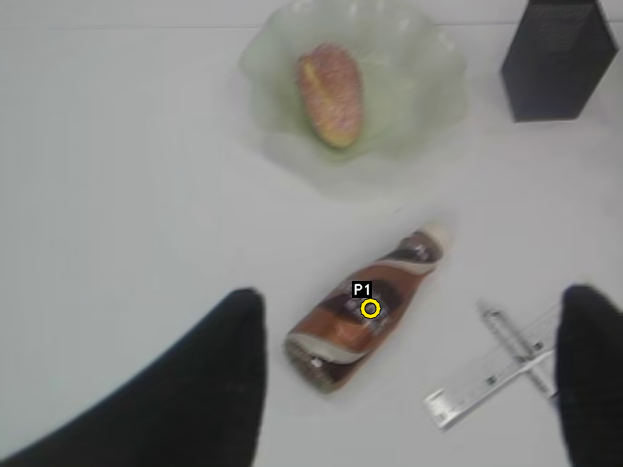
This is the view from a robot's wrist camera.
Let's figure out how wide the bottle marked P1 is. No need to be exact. 5 cm
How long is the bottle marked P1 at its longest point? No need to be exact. 16 cm
